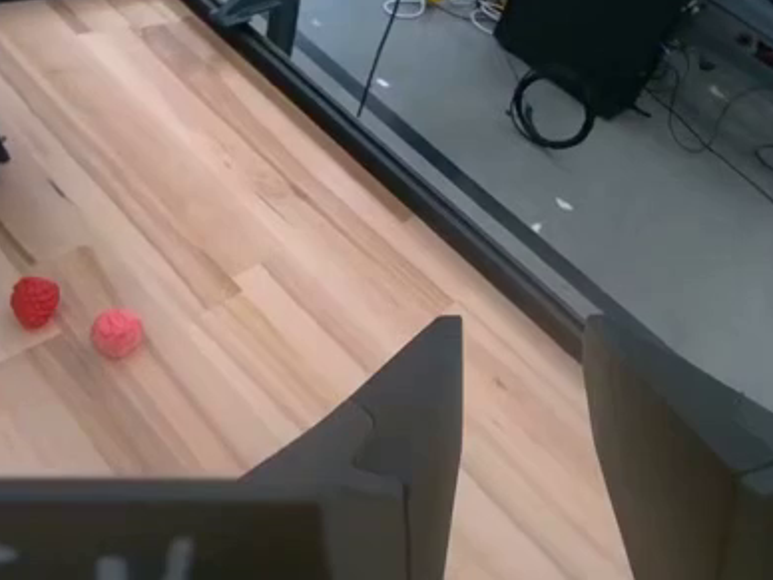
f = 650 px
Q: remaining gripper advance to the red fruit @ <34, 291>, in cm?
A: 21.4 centimetres
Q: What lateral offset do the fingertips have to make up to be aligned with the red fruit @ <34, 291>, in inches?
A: Left 9.7 inches
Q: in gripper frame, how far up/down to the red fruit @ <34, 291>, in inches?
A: Down 3.9 inches
